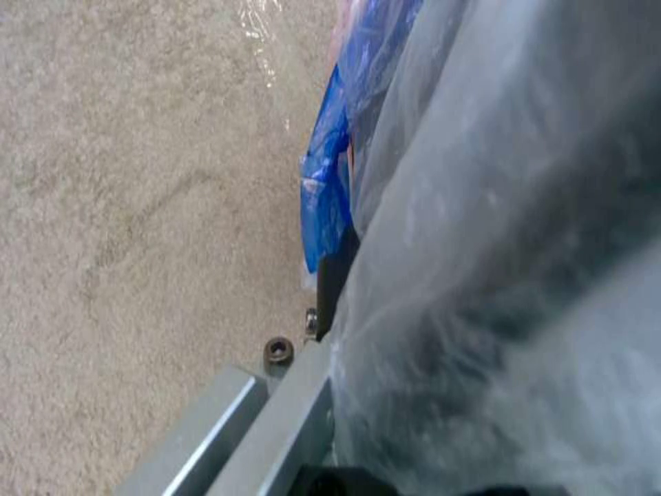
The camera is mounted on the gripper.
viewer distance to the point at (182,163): 31.5 centimeters.
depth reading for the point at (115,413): 29.1 centimeters.
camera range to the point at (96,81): 30.3 centimeters.
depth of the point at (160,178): 31.0 centimeters.
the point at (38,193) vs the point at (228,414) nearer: The point at (228,414).
